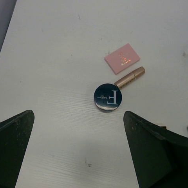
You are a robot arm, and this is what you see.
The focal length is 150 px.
<question>How far off is the rose tube @ (129, 77) from whoever took this picture?</question>
<answer>About 358mm from the camera.</answer>
<question>Check whether the pink palette @ (122, 58) measures more than 40mm from side to side. Return a boolean.</question>
<answer>True</answer>
<question>Distance of the pink palette @ (122, 58) from the lens?</question>
<answer>Depth: 379mm.</answer>
<question>Need to know how long the pink palette @ (122, 58) is before moving on.</question>
<answer>Somewhere around 75mm.</answer>
